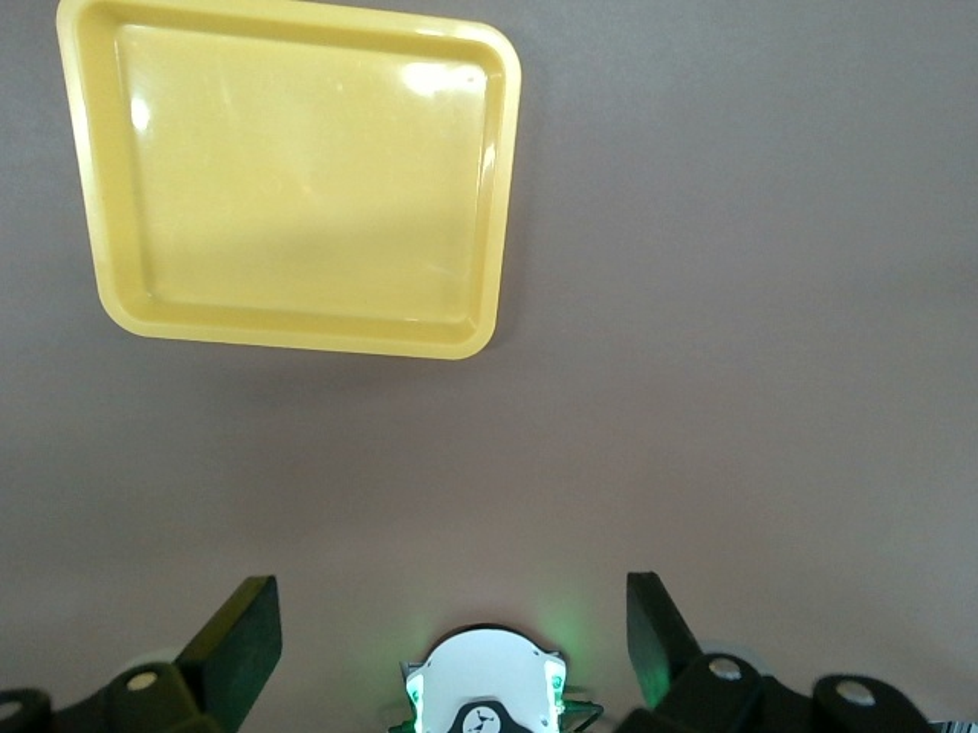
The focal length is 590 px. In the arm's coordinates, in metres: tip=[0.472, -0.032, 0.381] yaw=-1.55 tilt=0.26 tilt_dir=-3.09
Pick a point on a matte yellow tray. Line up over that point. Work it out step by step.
Matte yellow tray: pixel (297, 164)
Where the gripper would land: (471, 276)
Gap right in the image ≈ -0.141 m
Gap up in the image ≈ 0.097 m
Image right, in the arm's axes = (cos(yaw), sin(yaw)) = (cos(-1.55), sin(-1.55)) = (0.021, -1.000)
Image up, in the arm's axes = (-sin(yaw), cos(yaw)) = (1.000, 0.021)
Move = gap right × image right + gap up × image up = -0.141 × (0.021, -1.000) + 0.097 × (1.000, 0.021) = (0.094, 0.143) m
New position = tip + move = (0.472, -0.032) + (0.094, 0.143) = (0.566, 0.111) m
Distance to move = √(0.094² + 0.143²) = 0.171 m
Lined up before moving (within 0.02 m)? 0.171 ≥ 0.02, so no
